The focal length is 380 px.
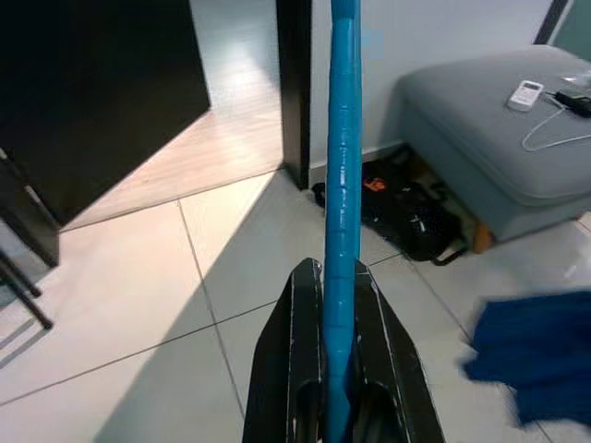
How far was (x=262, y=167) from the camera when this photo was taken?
1360 millimetres

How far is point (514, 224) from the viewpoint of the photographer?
893 mm

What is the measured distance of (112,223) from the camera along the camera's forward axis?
1.206m

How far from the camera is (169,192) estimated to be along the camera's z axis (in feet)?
4.183

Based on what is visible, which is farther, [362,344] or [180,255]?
[180,255]

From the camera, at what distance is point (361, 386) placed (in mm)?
66

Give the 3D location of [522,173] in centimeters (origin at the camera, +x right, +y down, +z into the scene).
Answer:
(48.7, -10.4, 81.7)

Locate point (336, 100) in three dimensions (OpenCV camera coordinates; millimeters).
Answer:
(10, -30, 94)

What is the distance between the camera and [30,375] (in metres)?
0.918

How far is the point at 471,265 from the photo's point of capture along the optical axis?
1.053 m

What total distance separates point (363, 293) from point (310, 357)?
21 millimetres

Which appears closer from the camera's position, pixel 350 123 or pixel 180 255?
pixel 350 123

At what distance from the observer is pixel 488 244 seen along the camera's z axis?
1048mm

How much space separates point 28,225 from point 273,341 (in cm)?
110.5

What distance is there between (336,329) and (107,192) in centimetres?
134.0

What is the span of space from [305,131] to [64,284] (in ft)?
2.626

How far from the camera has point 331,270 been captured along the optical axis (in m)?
0.077

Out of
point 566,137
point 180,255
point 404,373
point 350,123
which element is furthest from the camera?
point 180,255

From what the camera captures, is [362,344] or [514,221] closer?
[362,344]

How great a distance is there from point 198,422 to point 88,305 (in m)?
0.451

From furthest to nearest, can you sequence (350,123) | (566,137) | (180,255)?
(180,255) → (566,137) → (350,123)

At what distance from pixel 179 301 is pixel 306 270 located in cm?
102.4

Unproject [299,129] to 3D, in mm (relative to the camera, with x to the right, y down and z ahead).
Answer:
(8, -253, 1051)
